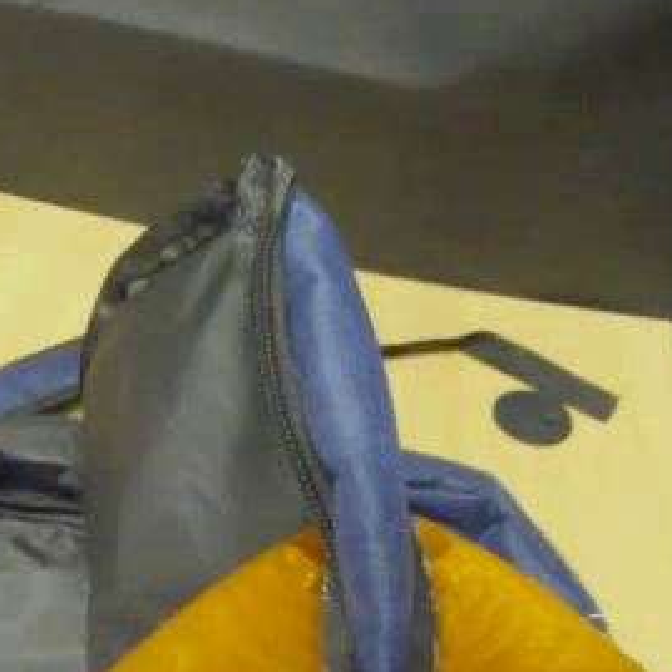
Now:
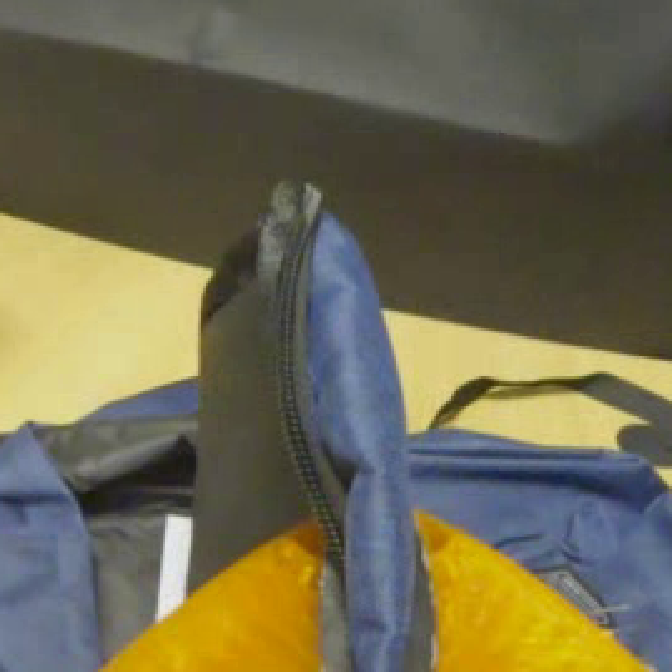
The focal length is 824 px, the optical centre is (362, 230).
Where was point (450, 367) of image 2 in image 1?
hidden
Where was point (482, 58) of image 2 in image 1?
out of view
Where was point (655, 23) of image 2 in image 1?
out of view
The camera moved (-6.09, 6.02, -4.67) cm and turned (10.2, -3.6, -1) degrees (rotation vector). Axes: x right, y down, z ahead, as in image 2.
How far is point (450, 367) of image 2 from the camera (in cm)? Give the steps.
Same point in image 1: hidden, so can't triangulate
Estimated depth ≈ 60.3 cm
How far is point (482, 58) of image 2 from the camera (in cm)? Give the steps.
Same point in image 1: out of view, so can't triangulate
Estimated depth ≈ 56.7 cm
